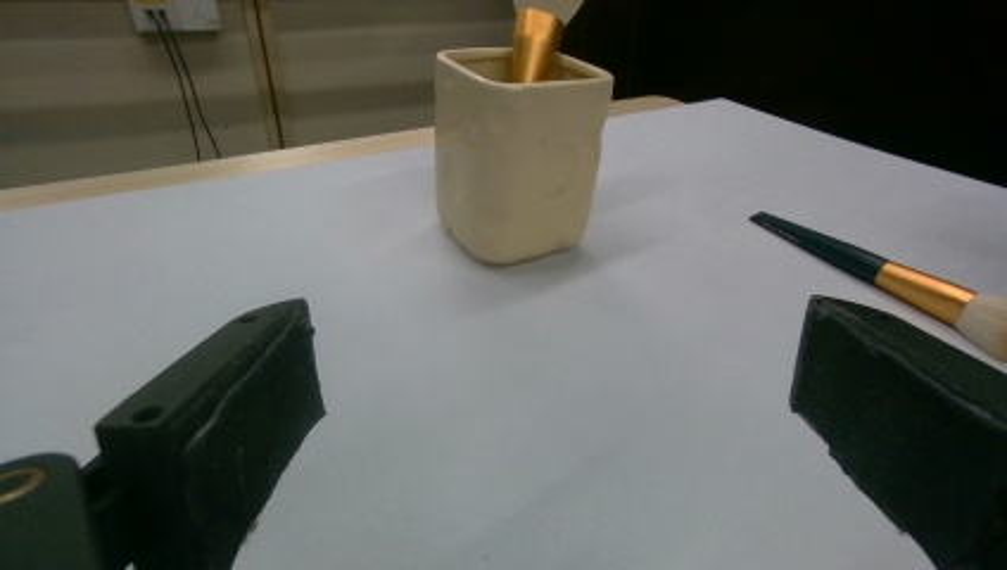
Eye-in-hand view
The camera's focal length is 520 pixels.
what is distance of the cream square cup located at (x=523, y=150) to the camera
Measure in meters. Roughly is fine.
Around 0.27 m.
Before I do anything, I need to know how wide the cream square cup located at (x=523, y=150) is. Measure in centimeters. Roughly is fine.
Around 9 cm, I'd say.
